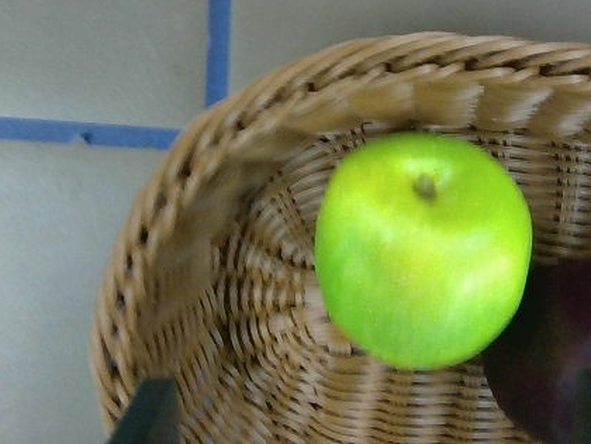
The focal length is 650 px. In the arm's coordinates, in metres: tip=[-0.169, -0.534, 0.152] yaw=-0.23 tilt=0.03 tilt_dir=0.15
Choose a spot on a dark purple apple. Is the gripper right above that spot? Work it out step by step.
Dark purple apple: at (588, 313)
Where the gripper would land: (352, 296)
Gap right in the image: about 0.088 m
Gap up in the image: about -0.012 m
Image right, in the arm's axes = (cos(yaw), sin(yaw)) = (cos(-0.23), sin(-0.23)) = (0.974, -0.228)
Image up, in the arm's axes = (-sin(yaw), cos(yaw)) = (0.228, 0.974)
Move = gap right * image right + gap up * image up = 0.088 * (0.974, -0.228) + (-0.012) * (0.228, 0.974) = (0.083, -0.032) m
Goal = tip + move = (-0.169, -0.534) + (0.083, -0.032) = (-0.086, -0.566) m
Distance to move = sqrt(0.083^2 + (-0.032)^2) = 0.089 m
Lined up (within 0.02 m)? 0.089 >= 0.02, so no
